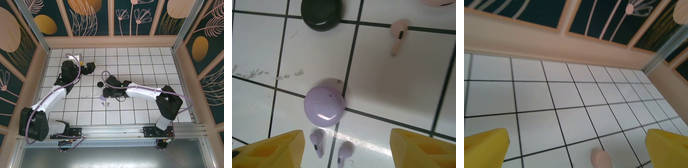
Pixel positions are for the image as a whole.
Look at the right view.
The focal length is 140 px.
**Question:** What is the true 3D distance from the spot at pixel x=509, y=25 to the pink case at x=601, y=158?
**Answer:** 43.3 cm.

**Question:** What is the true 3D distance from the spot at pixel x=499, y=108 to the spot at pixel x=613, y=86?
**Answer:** 42.1 cm.

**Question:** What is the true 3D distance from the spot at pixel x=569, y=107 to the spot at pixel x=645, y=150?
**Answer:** 26.6 cm.

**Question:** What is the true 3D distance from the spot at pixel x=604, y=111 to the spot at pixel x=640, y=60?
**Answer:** 46.5 cm.

